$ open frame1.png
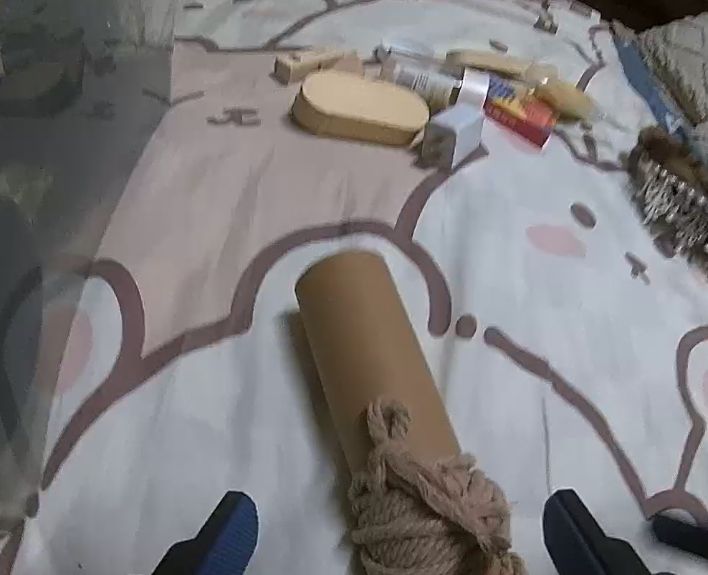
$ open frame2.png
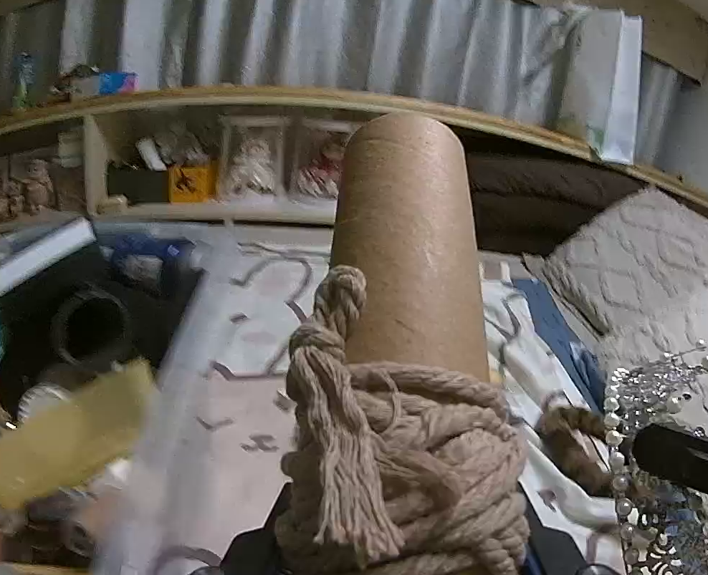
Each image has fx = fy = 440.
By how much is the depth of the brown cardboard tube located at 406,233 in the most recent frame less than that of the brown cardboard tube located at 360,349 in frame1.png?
4.9 cm
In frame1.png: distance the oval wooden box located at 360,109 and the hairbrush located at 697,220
approximately 26.3 cm
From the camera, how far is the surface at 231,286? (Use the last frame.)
approximately 66.5 cm
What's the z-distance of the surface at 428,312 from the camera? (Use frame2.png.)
approximately 9.3 cm
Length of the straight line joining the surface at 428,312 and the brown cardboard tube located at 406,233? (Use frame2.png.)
approximately 2.2 cm
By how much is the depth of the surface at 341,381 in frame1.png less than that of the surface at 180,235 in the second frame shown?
21.1 cm
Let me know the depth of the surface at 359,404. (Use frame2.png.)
approximately 7.6 cm
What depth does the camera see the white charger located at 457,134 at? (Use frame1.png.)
approximately 26.3 cm
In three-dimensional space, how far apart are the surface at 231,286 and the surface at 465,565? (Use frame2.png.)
approximately 63.8 cm
